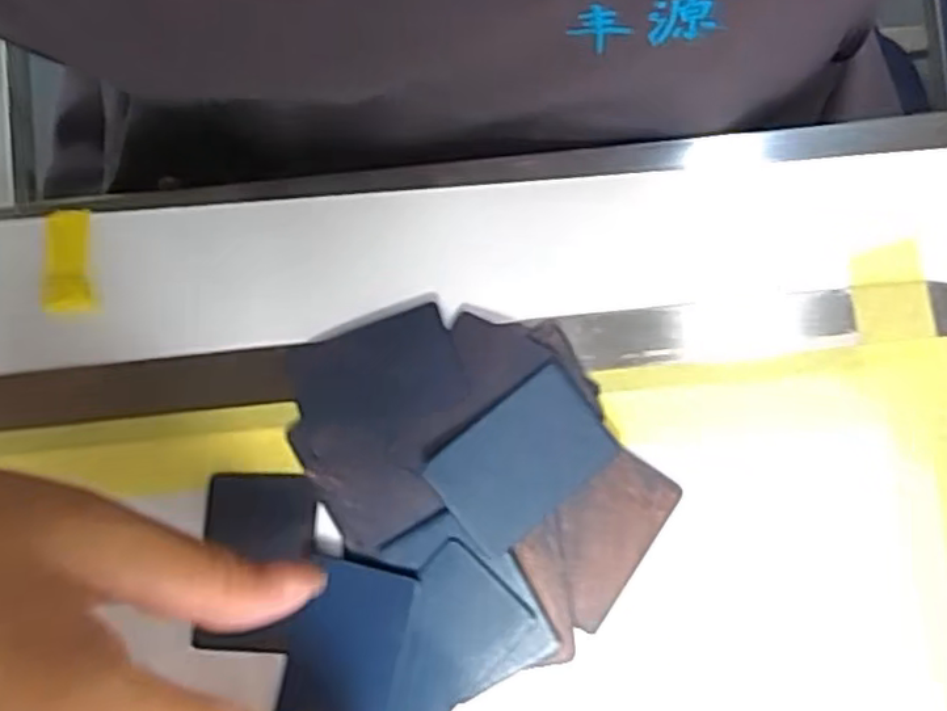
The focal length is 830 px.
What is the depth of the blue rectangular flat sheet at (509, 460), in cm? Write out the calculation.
Opposite edges: (451, 517), (592, 403)
True size ~ 5.5 cm
Apparent size = sqrt((592 - 451)**2 + (517 - 403)**2) = 181 px
Distance from the camera = focal length * true size / apparent size = 830 * 5.5 / 181 = 25.2 cm
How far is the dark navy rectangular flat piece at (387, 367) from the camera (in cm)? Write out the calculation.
Opposite edges: (296, 401), (454, 346)
True size ~ 5.2 cm
Apparent size = sqrt((454 - 296)**2 + (401 - 346)**2) = 167 px
Distance from the camera = focal length * true size / apparent size = 830 * 5.2 / 167 = 25.8 cm
